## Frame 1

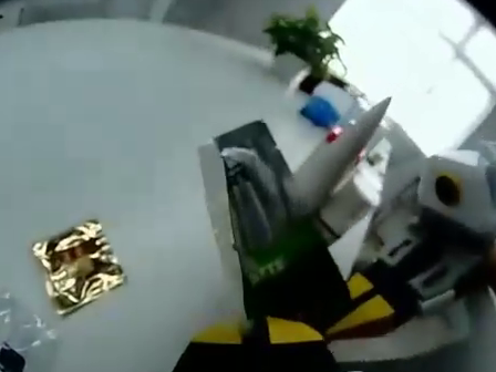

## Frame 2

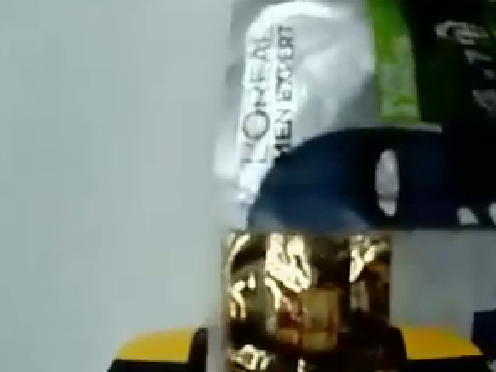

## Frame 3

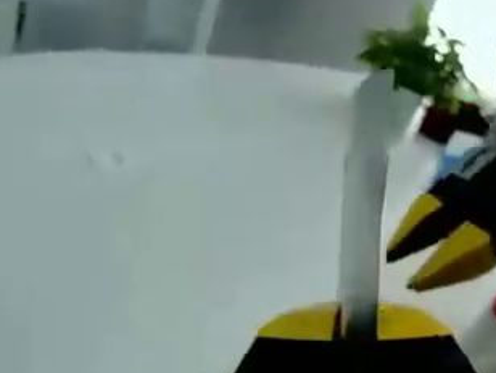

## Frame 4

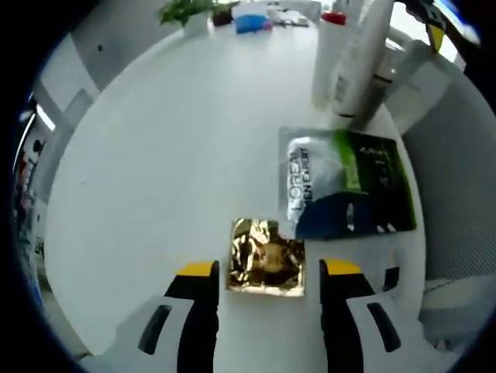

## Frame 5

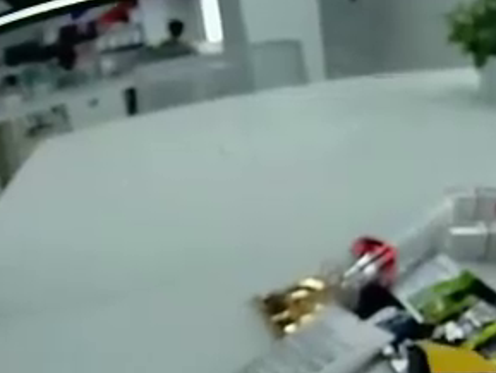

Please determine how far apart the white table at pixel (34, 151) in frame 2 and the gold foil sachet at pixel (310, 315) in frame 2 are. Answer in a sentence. The Euclidean distance from the white table at pixel (34, 151) in frame 2 to the gold foil sachet at pixel (310, 315) in frame 2 measures 153 mm.
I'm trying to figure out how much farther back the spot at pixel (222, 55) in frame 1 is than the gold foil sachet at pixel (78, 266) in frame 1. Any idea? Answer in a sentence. Along the optical axis, the spot at pixel (222, 55) in frame 1 is offset behind the gold foil sachet at pixel (78, 266) in frame 1 by 678 mm.
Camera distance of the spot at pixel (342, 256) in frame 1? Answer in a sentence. The camera is separated from the spot at pixel (342, 256) in frame 1 by 292 mm.
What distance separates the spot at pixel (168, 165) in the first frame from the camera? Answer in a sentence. From the lens, the spot at pixel (168, 165) in the first frame is about 253 mm away.
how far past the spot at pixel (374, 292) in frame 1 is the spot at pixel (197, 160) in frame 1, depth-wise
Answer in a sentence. Seen from the camera, the spot at pixel (197, 160) in frame 1 lies further off than the spot at pixel (374, 292) in frame 1 by about 149 mm.
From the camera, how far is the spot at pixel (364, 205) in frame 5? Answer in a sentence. The range from the camera to the spot at pixel (364, 205) in frame 5 is 423 mm.
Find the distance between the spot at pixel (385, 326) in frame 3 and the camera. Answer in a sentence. The photo places the spot at pixel (385, 326) in frame 3 at a depth of 83 mm.
